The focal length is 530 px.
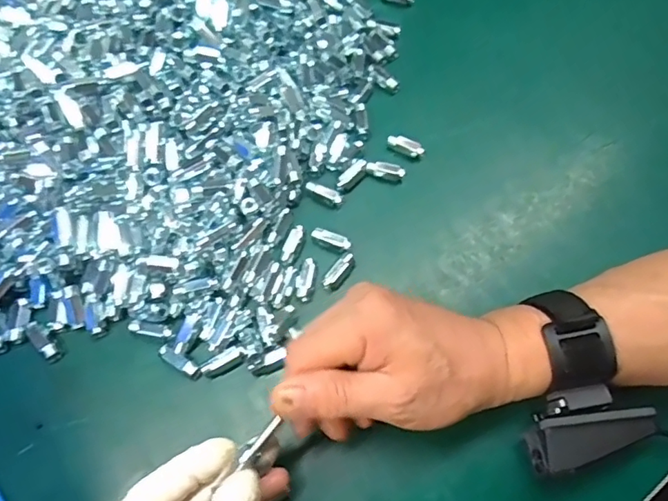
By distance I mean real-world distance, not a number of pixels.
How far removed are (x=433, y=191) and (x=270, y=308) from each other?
144mm

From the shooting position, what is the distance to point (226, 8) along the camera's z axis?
15.58 inches

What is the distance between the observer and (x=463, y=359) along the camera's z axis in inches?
10.56

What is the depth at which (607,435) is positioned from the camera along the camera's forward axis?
28.4 centimetres

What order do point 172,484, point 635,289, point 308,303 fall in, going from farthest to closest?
point 308,303 > point 635,289 > point 172,484

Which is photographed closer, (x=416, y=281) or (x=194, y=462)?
(x=194, y=462)

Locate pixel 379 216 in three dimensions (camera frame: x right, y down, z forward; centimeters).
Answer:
(3.3, -2.4, 37.7)

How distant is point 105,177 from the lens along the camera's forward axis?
1.192 ft

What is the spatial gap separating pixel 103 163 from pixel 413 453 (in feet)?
0.899

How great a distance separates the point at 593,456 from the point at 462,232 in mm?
161

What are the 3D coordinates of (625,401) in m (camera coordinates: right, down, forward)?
(0.165, 0.085, 0.292)

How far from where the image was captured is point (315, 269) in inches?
14.19

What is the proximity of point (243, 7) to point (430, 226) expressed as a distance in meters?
0.214

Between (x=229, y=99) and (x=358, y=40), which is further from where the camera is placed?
(x=358, y=40)

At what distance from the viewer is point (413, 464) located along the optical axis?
0.314m

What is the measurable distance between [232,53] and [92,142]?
0.115m

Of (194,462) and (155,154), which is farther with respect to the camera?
(155,154)

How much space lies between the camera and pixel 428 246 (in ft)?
1.205

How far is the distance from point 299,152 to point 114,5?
0.577 ft

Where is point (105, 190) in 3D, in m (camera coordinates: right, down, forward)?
(-0.152, -0.040, 0.362)

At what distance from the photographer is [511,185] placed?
374mm

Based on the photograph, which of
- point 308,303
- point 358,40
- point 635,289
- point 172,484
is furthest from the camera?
point 358,40

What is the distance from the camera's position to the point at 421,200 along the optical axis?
0.383 meters
